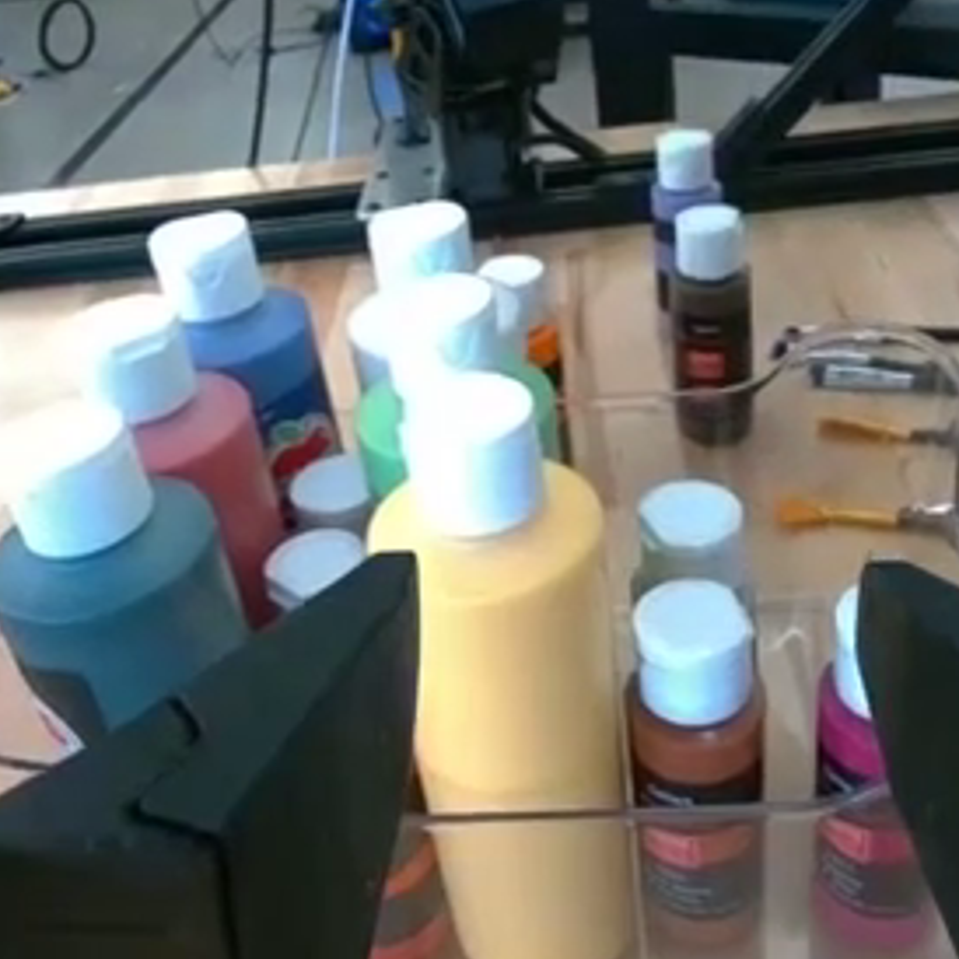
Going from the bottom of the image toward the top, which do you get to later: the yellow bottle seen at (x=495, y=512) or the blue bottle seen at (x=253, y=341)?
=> the blue bottle
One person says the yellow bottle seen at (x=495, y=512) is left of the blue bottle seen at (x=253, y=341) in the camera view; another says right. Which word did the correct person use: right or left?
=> right
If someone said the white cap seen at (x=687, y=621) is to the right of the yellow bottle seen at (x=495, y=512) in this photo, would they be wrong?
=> no
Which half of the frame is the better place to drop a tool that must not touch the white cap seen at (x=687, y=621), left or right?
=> left
